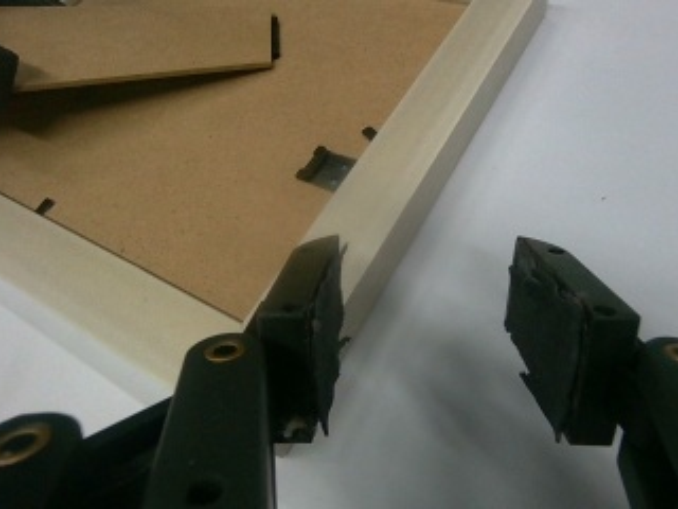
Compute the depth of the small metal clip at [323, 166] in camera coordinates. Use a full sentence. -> The small metal clip at [323, 166] lies at roughly 15 centimeters from the camera.
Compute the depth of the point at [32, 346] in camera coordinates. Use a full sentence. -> The point at [32, 346] lies at roughly 16 centimeters from the camera.
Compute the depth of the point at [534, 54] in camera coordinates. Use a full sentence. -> The point at [534, 54] lies at roughly 18 centimeters from the camera.
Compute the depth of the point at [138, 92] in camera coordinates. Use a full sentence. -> The point at [138, 92] lies at roughly 19 centimeters from the camera.
